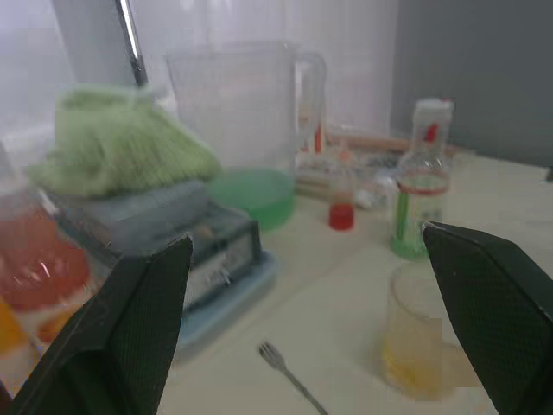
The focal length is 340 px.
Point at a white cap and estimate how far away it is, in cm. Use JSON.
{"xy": [436, 110], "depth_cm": 36.6}
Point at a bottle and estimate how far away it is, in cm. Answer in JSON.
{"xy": [423, 173], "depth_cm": 39.2}
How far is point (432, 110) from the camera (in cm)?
36.9
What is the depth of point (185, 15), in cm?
69.4
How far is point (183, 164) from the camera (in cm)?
36.5
